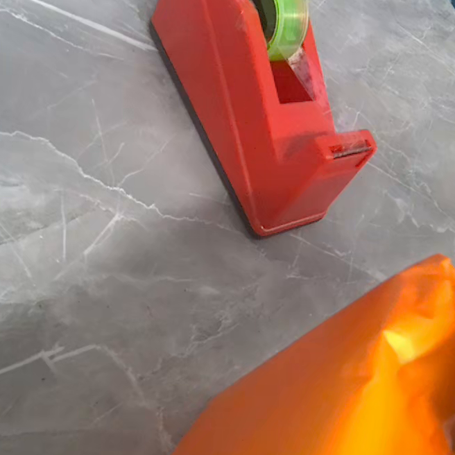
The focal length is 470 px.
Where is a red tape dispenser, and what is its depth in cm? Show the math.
Pixel: (230, 23)
Edge pixels: (189, 103), (314, 42)
Size in pixels = √((314 − 189)² + (103 − 42)²) = 139 px
True size ≈ 7.8 cm
Distance = focal length × true size / size in pixels = 470 × 7.8 / 139 = 26.4 cm
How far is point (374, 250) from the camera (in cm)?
31.5
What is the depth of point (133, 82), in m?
0.274
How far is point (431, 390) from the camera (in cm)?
10.6
